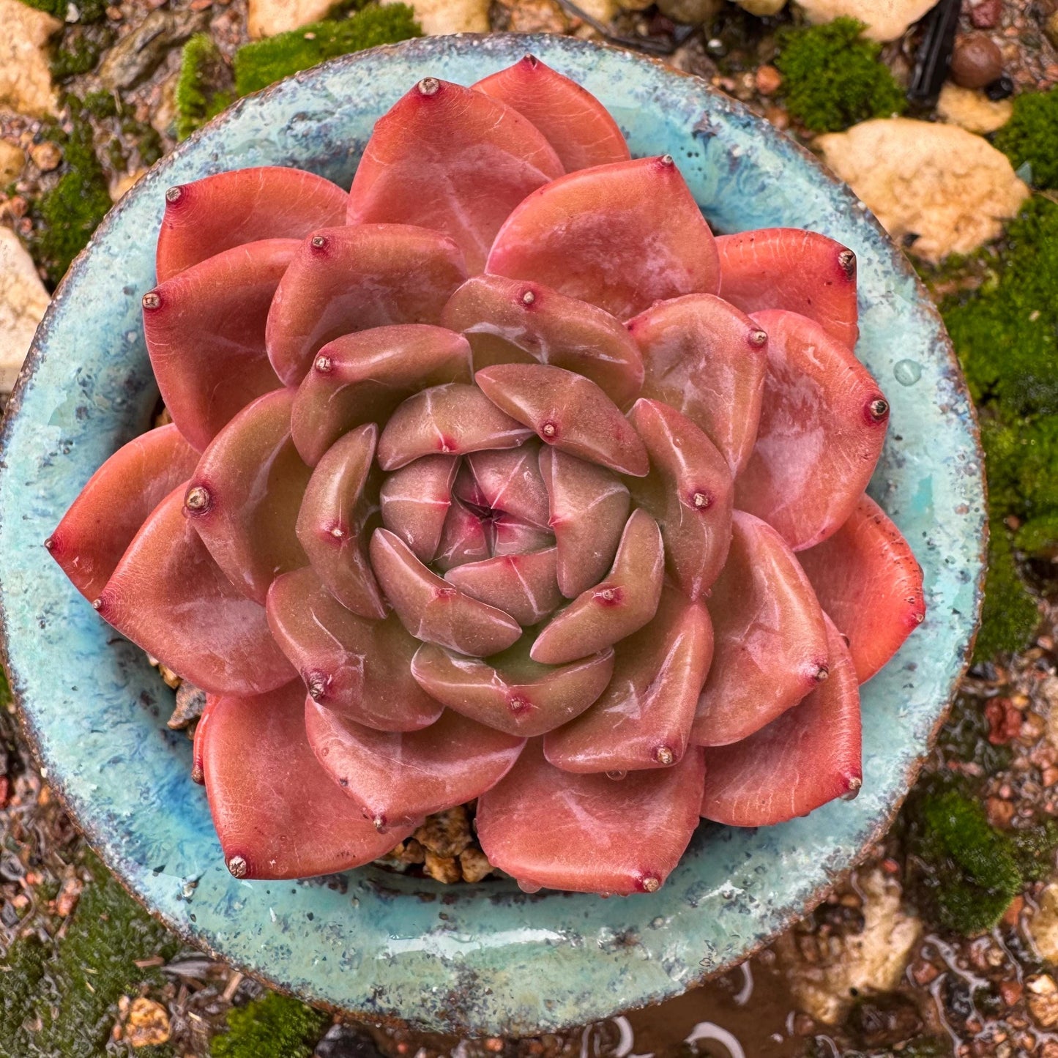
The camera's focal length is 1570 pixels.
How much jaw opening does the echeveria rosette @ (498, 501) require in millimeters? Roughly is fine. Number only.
78
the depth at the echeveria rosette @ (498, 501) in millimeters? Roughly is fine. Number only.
149
